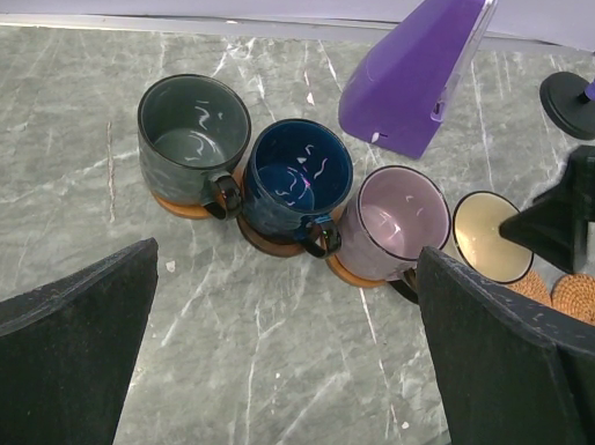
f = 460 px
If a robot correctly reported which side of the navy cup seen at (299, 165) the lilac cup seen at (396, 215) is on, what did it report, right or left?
Right

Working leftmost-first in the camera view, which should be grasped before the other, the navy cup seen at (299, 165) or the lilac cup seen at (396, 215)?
The navy cup

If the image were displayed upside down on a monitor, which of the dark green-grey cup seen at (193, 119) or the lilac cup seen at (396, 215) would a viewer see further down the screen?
The dark green-grey cup

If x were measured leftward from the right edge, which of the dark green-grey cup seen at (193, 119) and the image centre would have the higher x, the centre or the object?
The object

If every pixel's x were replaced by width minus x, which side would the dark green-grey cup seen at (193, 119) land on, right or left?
Right

